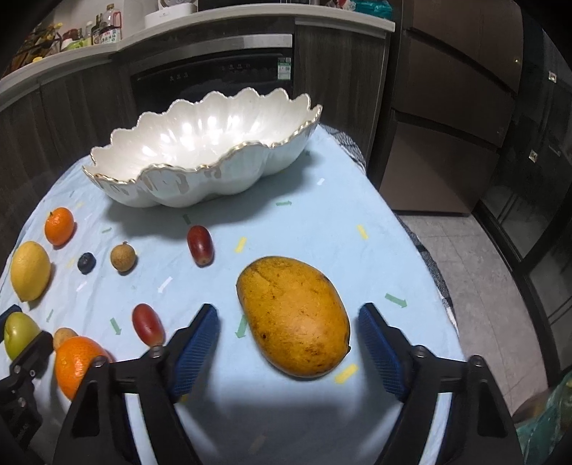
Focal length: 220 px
Query: Where along the depth axis is pixel (122, 307), counting from the camera?
a) 122mm
b) 29mm
c) 249mm
d) 60mm
Result: a)
Query: Which one is less deep in the scene, pixel (286, 184) or pixel (411, 380)?
a) pixel (286, 184)
b) pixel (411, 380)
Result: b)
Query: depth check: pixel (180, 232) vs pixel (268, 140), which is farther
a) pixel (268, 140)
b) pixel (180, 232)
Result: a)
Query: how far away is pixel (316, 246) from the camera in this shot
a) 285mm
b) 162mm
Result: b)
Query: Estimate the camera's range to pixel (195, 330).
a) 142mm
b) 82mm
Result: b)
Query: Not the pixel distance, the real one: how far is pixel (180, 232) from pixel (122, 307)?
a) 81mm
b) 40mm
Result: a)
